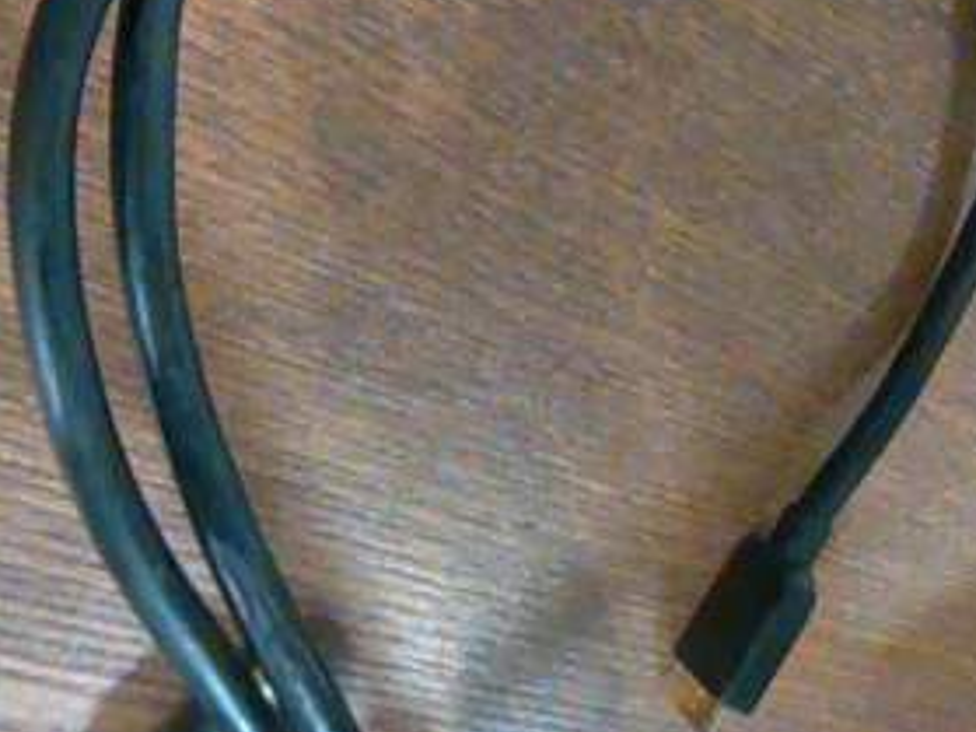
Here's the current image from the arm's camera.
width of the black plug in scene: 14 mm
